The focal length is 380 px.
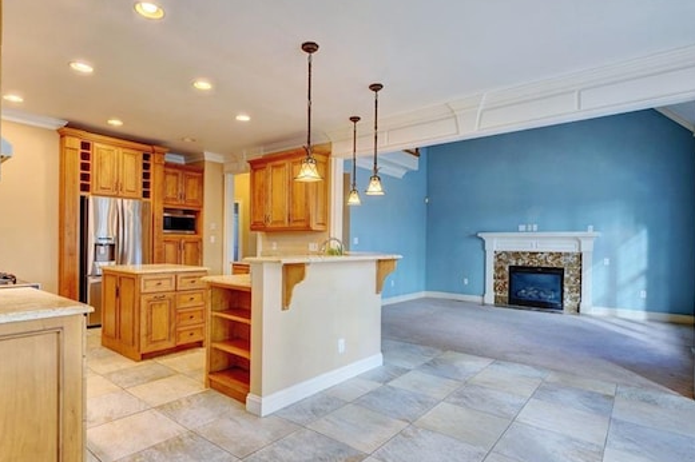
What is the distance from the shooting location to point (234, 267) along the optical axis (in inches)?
235

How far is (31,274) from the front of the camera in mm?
4569

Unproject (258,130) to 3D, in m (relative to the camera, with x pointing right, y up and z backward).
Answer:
(-1.23, 1.37, -5.22)

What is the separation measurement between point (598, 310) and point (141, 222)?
25.4ft

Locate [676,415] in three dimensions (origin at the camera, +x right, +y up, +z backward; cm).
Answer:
(235, -133, -284)

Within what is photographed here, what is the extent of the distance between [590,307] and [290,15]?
278 inches

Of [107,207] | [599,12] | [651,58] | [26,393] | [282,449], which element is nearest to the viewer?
[26,393]

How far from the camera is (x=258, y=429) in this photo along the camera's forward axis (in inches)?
95.4

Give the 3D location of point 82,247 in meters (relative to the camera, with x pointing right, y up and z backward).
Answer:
(-3.44, -0.22, -4.75)

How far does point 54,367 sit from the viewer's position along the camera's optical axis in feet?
5.07

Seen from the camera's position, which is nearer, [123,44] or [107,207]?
[123,44]

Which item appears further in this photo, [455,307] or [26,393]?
[455,307]

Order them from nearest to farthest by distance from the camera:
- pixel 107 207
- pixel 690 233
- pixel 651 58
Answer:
pixel 651 58
pixel 107 207
pixel 690 233

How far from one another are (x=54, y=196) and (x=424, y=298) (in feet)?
22.9

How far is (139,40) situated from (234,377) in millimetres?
2705

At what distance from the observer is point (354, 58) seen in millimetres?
3168

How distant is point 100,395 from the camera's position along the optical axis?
2.83 metres

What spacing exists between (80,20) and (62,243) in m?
3.24

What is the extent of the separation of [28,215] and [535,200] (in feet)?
27.1

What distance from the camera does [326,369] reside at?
126 inches

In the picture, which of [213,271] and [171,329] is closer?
[171,329]

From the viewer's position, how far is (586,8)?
2583 mm

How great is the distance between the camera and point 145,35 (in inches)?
109
